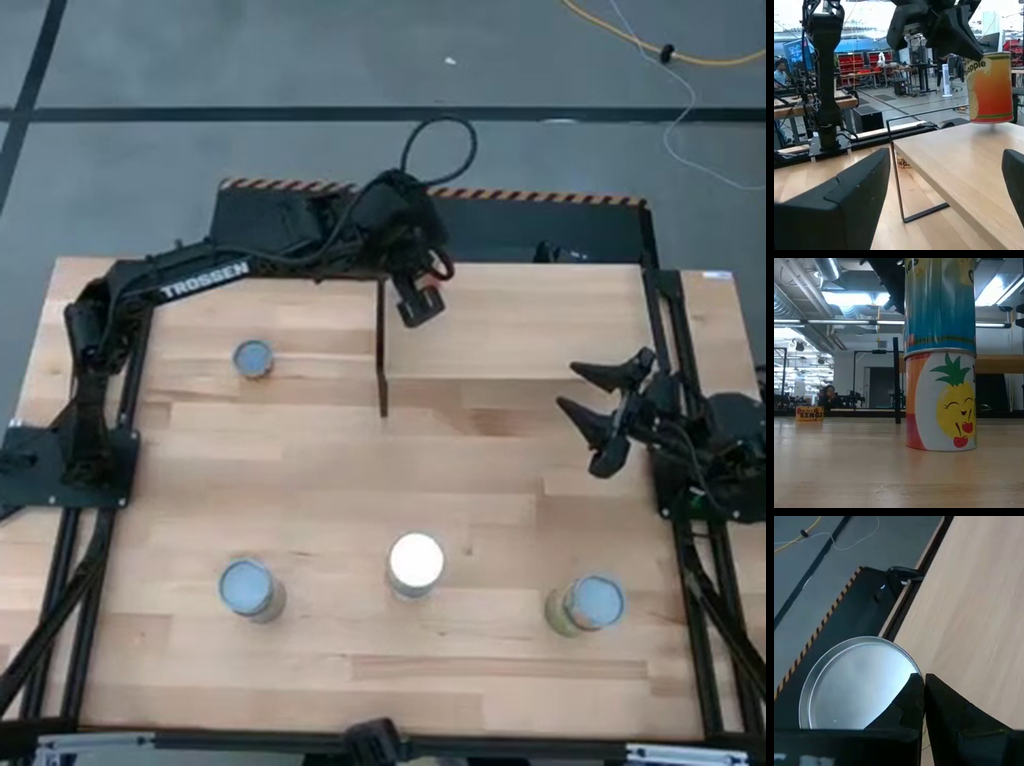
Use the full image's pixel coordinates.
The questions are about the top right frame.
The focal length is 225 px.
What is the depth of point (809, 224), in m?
0.046
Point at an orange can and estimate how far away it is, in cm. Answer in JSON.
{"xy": [989, 87], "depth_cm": 32.4}
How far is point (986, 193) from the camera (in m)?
0.193
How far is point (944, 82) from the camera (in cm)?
603.6
